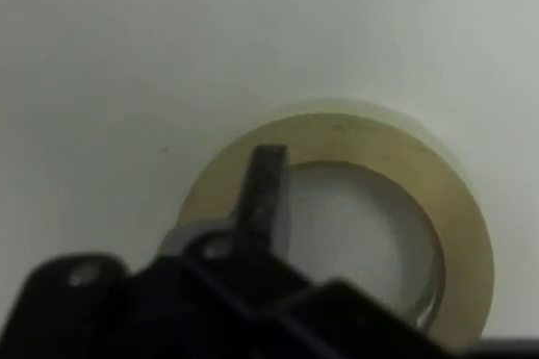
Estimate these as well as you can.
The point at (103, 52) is 0.0cm above the table.
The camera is 28.1cm above the table.
